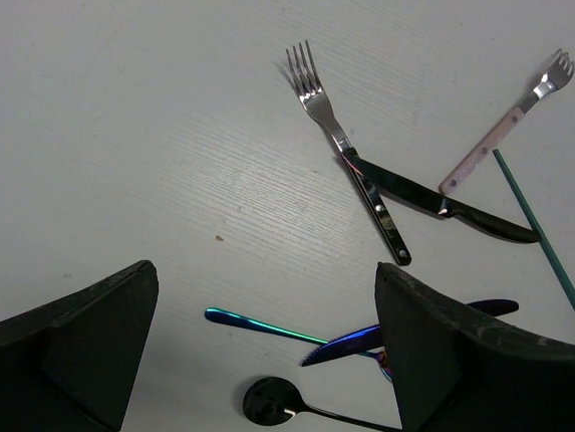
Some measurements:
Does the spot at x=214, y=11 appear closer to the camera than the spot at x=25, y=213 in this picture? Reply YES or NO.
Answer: NO
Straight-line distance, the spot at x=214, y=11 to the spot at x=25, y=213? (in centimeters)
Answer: Around 23cm, point to point.
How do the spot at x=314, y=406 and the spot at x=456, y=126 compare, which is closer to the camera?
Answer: Pretty sure it's the spot at x=314, y=406.
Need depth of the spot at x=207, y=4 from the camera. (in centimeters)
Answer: Close to 34cm.
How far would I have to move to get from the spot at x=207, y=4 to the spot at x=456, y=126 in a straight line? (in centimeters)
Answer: Roughly 25cm.
